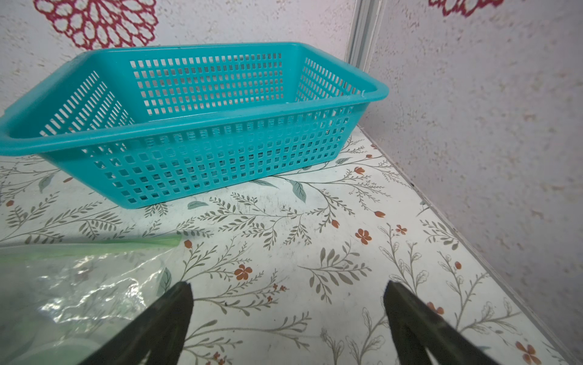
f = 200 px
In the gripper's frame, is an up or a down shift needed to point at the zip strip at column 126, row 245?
down

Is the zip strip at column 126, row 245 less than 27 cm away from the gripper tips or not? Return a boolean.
true

